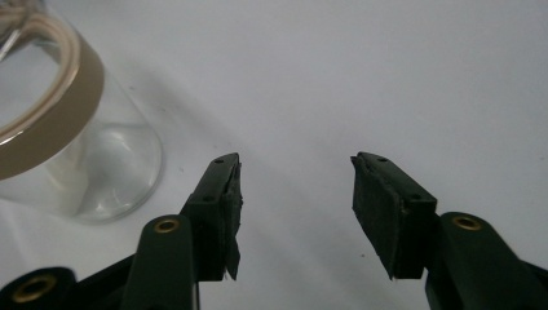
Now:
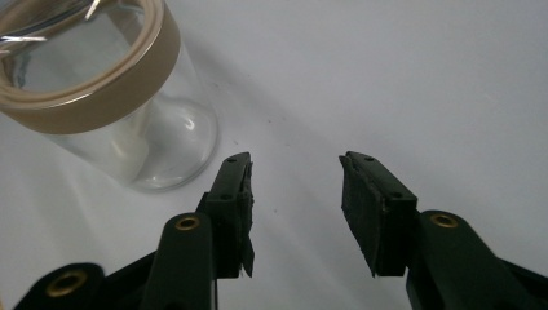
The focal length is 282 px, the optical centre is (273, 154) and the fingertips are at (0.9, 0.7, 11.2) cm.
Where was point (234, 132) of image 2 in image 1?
[181, 158]
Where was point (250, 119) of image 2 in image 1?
[196, 144]
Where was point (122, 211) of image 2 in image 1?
[65, 245]
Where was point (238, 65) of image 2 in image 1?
[185, 88]
